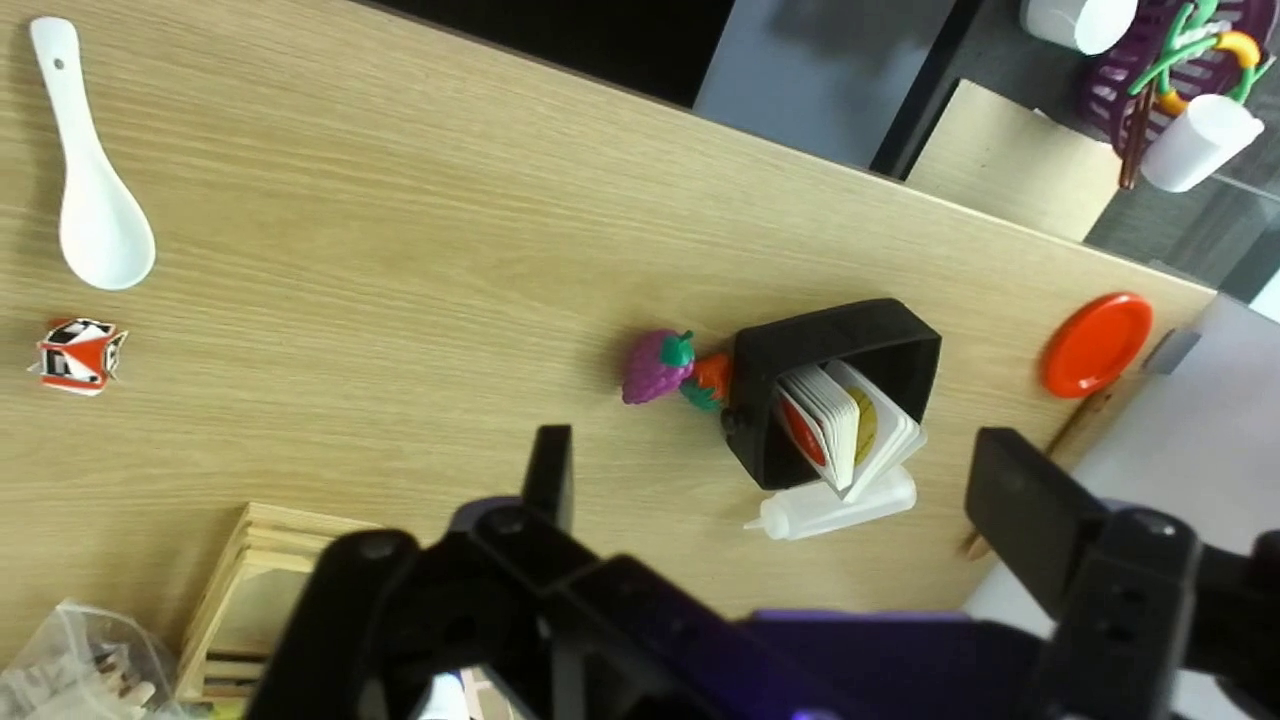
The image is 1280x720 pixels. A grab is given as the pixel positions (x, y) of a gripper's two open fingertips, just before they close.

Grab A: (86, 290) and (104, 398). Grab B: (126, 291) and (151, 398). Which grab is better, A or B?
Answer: A

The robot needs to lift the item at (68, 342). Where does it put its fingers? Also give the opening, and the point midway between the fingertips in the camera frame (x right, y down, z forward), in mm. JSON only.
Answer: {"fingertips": [[23, 326], [139, 362]], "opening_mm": 61, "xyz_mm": [-342, -12, 452]}

